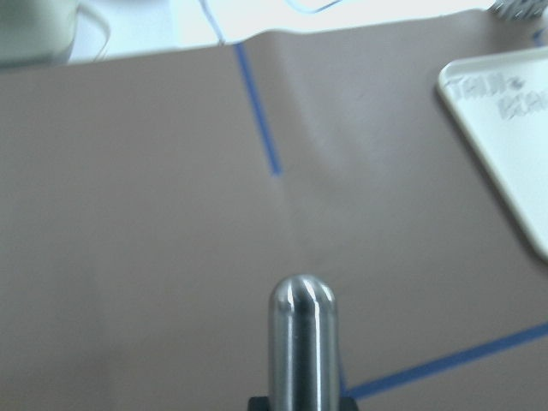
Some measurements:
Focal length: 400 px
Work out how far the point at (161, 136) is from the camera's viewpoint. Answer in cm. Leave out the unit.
44.0

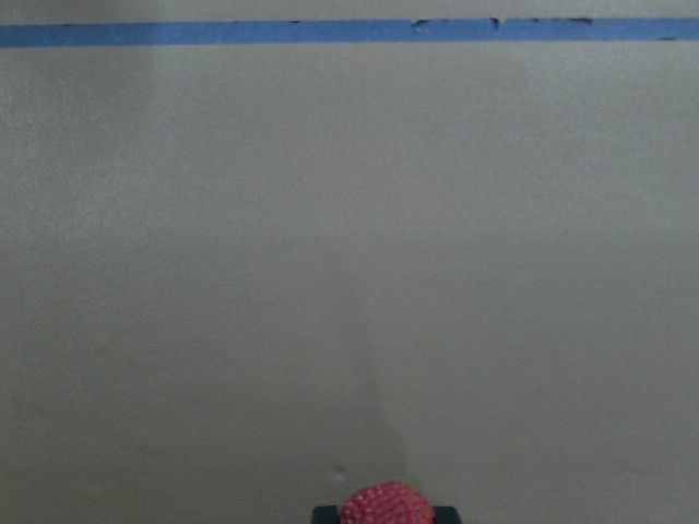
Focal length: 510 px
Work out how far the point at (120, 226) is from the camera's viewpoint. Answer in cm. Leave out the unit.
17.9

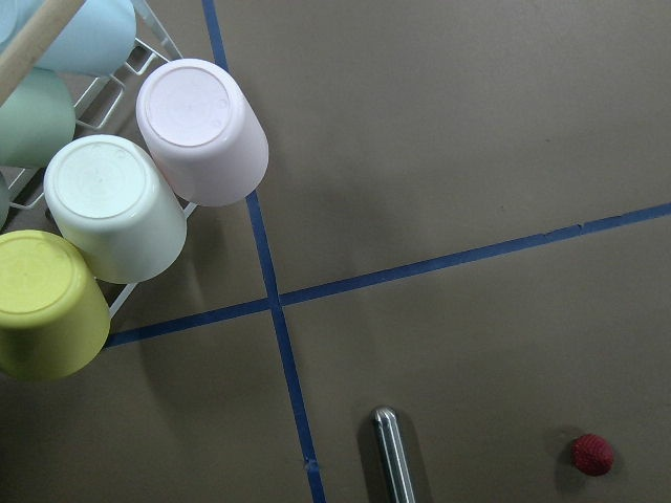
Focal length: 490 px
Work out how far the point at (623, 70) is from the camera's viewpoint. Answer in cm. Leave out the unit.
42.1

